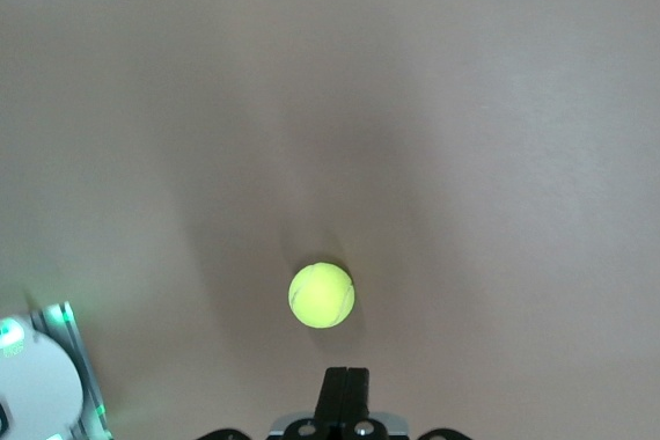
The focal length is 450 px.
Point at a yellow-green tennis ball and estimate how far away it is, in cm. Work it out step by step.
Position in the image: (321, 294)
Opposite edges: (288, 294), (354, 294)
Size in pixels = 354 - 288 = 66 px
Actual size: about 6.1 cm
Distance = focal length * actual size / size in pixels = 450 * 6.1 / 66 = 41.6 cm
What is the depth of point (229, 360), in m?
0.511
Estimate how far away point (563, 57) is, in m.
0.379
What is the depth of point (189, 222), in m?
0.484
